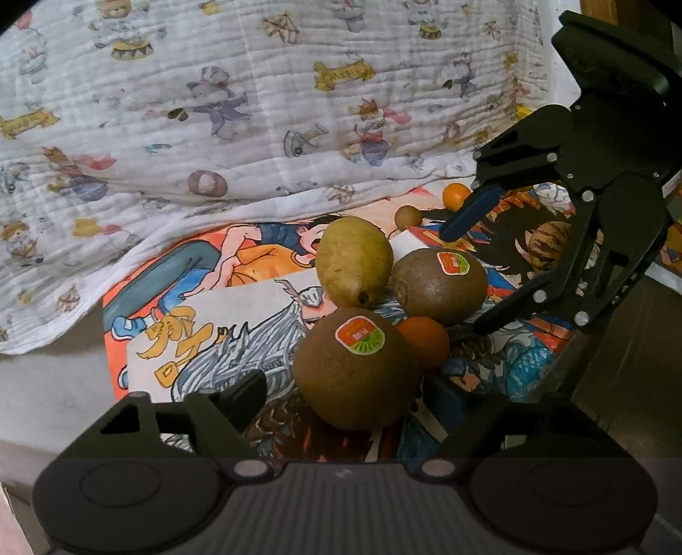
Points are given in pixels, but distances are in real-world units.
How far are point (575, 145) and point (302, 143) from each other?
0.781ft

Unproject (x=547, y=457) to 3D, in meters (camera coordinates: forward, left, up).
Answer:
(0.051, -0.046, -0.039)

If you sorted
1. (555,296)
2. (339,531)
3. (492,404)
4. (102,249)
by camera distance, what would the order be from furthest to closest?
1. (102,249)
2. (555,296)
3. (492,404)
4. (339,531)

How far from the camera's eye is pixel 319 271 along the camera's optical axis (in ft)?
0.695

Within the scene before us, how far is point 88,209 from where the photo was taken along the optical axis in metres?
0.231

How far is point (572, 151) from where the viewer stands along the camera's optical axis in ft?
0.477

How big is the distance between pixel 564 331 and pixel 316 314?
179mm

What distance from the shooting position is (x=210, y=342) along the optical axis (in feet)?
0.639

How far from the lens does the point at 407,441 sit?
139mm

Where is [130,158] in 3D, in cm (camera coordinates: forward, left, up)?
(22.5, 18.6, 10.9)

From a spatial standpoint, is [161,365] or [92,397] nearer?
[161,365]

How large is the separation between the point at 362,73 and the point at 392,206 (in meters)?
0.153

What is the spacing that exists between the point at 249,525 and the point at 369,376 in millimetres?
92

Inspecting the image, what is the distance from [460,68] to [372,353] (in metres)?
0.392

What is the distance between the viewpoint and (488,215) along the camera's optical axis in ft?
1.043

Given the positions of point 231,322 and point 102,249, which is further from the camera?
point 102,249

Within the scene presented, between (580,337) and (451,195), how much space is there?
0.683 feet

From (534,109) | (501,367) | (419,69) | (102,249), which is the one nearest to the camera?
(501,367)

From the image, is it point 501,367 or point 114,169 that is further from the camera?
point 114,169

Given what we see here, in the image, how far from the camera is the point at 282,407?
15.8 centimetres

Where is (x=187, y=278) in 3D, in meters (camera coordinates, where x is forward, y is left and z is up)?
(0.246, 0.128, 0.001)

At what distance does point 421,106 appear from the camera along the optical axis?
0.337 meters

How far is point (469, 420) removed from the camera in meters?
0.078
